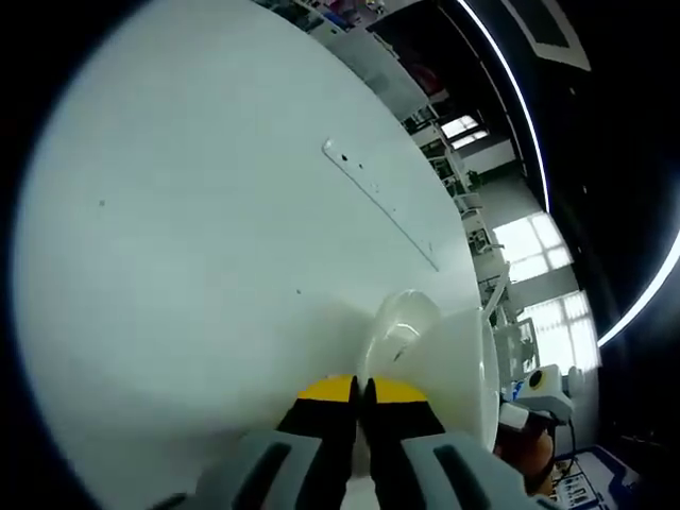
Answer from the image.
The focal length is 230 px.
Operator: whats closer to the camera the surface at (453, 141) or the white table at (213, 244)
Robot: The white table at (213, 244).
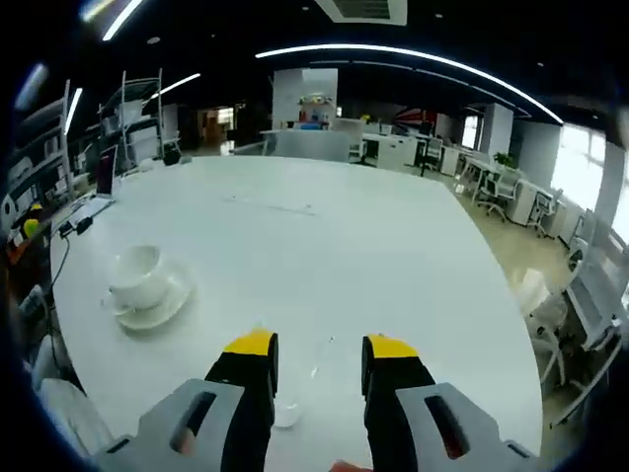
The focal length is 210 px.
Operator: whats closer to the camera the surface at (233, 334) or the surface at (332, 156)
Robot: The surface at (233, 334).
